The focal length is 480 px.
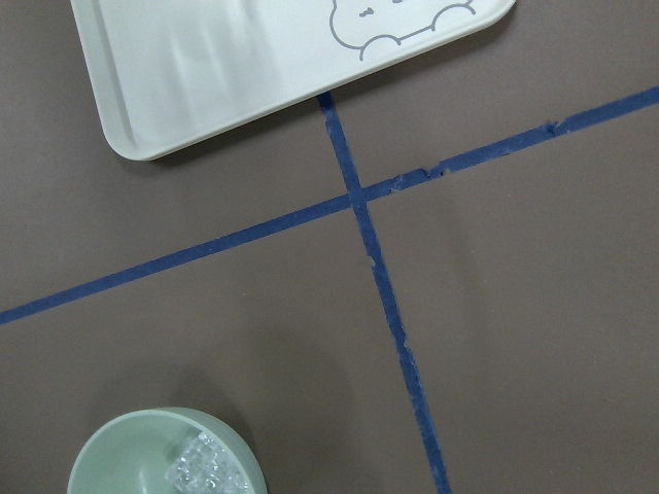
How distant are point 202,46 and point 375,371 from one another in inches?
10.43

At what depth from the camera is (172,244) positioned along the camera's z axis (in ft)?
1.17

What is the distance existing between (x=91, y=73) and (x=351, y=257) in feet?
0.80

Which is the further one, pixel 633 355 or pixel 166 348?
pixel 166 348

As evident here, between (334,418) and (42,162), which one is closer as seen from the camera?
(334,418)

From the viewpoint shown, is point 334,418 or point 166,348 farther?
point 166,348

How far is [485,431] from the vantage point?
0.30 m

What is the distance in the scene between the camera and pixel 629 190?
0.941 ft

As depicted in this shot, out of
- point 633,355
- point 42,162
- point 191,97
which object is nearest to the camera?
point 633,355

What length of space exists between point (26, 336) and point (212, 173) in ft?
0.68

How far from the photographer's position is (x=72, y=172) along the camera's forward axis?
0.38 metres

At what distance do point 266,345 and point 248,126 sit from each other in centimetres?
15.8

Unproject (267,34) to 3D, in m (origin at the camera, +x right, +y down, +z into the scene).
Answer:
(-0.045, -0.151, 0.340)

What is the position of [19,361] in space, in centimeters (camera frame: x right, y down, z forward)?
(-25.3, 9.4, 38.5)

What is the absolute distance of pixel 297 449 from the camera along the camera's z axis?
0.33m

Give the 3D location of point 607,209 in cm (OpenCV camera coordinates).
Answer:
(16.8, -2.2, 29.0)

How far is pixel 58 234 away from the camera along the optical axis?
379mm

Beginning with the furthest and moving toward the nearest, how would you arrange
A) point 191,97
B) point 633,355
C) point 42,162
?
point 42,162 > point 191,97 > point 633,355

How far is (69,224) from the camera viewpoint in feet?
1.24

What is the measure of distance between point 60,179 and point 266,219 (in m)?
0.18

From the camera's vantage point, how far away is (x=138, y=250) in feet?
1.19

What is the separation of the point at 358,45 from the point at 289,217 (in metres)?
0.13

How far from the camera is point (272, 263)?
1.107 feet
